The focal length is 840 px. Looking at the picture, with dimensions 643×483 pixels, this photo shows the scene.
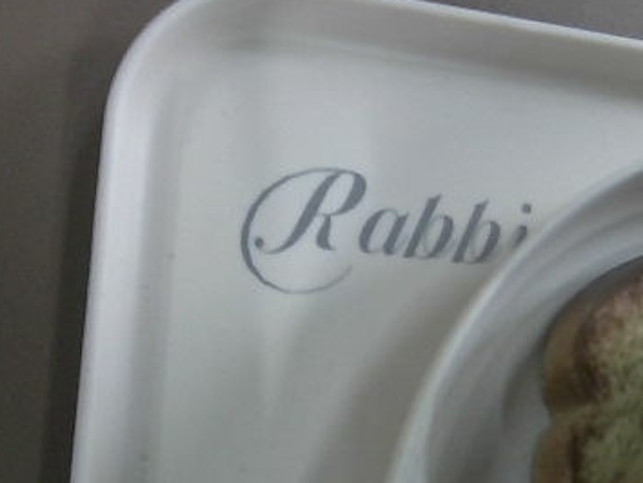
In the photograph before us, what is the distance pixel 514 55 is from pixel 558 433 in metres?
0.087

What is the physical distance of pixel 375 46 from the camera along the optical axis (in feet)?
0.621

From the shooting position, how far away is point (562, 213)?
0.188 metres

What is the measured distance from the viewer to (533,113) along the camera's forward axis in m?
0.200

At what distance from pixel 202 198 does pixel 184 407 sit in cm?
4.3

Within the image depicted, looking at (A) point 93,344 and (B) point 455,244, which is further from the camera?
(B) point 455,244

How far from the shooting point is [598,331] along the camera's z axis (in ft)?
0.537

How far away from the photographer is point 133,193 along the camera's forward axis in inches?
6.67

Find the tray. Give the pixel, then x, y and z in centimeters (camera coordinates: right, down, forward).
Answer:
(197, 362), at (-2.5, 2.5, 17.2)

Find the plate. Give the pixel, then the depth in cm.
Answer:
[469,414], 17.9 cm

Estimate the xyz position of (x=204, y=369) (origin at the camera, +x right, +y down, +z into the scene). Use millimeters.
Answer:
(-24, 26, 172)

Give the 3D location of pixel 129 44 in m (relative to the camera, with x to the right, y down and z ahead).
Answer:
(-0.040, -0.041, 0.176)

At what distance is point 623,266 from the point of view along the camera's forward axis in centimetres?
18.4

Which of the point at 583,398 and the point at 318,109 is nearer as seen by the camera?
the point at 583,398

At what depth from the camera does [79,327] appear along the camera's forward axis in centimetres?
16.7

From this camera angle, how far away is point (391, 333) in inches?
7.26

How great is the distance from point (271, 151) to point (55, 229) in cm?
4.7

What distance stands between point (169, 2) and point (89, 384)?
8.1 cm
